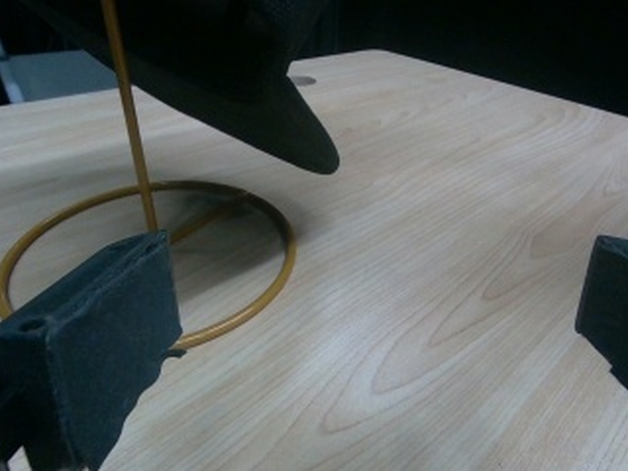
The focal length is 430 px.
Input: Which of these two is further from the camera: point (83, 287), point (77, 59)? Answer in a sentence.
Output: Point (77, 59) is farther.
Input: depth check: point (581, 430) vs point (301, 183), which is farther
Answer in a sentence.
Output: Point (301, 183) lies farther out.
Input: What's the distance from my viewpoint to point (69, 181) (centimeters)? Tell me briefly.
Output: 32.5 centimeters from the camera.
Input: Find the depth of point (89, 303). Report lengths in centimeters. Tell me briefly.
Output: About 6.6 centimeters.
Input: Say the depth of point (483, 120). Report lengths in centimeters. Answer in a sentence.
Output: The depth is 46.7 centimeters.
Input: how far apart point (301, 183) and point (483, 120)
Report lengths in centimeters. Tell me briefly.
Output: Best guess: 25.7 centimeters.
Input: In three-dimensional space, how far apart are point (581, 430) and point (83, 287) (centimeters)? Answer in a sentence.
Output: It comes to 18.7 centimeters.
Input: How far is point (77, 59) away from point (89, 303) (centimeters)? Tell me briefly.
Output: Best guess: 179.6 centimeters.
